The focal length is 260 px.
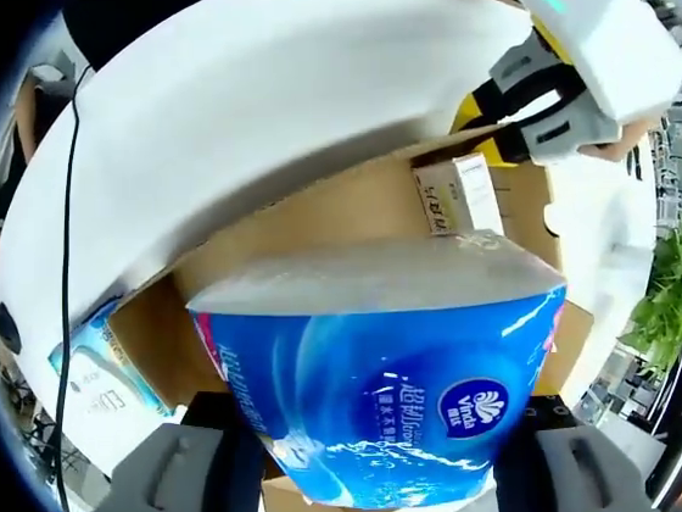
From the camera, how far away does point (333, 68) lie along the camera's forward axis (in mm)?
175

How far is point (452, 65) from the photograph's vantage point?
19.4 centimetres

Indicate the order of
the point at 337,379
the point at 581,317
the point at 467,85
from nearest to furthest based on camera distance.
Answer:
the point at 337,379 < the point at 581,317 < the point at 467,85

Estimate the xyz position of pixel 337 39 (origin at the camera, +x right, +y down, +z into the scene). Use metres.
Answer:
(-0.008, -0.191, 0.168)

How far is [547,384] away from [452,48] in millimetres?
408

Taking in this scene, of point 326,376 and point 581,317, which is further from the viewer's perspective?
point 581,317

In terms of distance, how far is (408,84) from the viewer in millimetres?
190

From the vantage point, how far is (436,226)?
202 mm

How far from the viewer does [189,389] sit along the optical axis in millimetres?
128

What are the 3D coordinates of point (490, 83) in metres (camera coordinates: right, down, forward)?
(0.097, -0.118, 0.123)

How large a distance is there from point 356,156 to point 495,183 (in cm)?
12.0

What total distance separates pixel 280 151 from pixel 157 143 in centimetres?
10.8

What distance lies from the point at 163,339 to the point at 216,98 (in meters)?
0.179

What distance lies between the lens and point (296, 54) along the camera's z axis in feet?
0.541

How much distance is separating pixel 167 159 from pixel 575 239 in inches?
21.04

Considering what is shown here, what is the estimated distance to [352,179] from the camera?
19.5 cm

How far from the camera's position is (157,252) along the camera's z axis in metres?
0.172

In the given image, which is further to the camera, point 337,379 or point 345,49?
point 345,49

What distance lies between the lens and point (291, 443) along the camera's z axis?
59mm

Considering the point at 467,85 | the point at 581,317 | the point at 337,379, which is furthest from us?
the point at 467,85

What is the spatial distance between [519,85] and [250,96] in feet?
0.637

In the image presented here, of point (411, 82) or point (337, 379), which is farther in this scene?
point (411, 82)

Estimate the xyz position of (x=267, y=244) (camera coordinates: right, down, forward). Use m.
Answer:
(-0.056, -0.009, 0.191)
